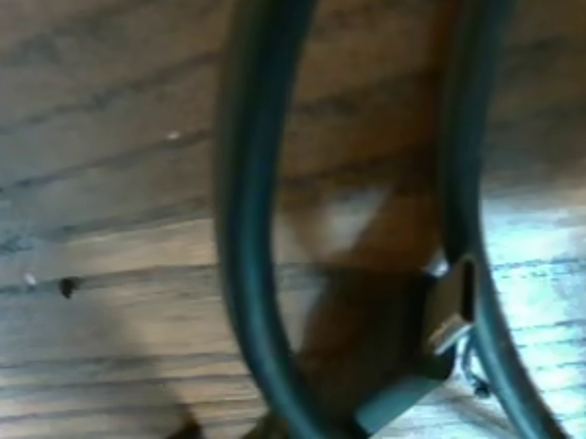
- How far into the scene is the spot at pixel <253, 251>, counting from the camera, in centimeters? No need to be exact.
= 7
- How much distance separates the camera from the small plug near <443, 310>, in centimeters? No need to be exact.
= 7
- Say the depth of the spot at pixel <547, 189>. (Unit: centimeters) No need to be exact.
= 6
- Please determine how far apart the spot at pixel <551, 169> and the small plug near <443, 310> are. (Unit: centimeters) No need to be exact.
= 2
